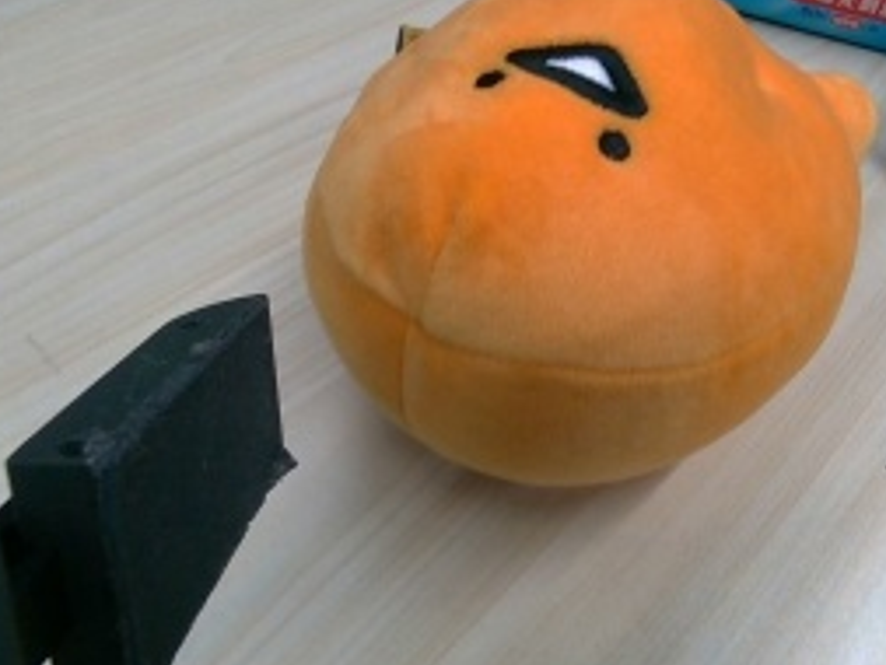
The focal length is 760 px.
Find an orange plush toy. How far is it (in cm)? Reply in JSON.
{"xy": [586, 204], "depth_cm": 12.5}
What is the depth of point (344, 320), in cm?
14.7
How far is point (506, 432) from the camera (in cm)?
14.0
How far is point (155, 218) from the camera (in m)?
0.250
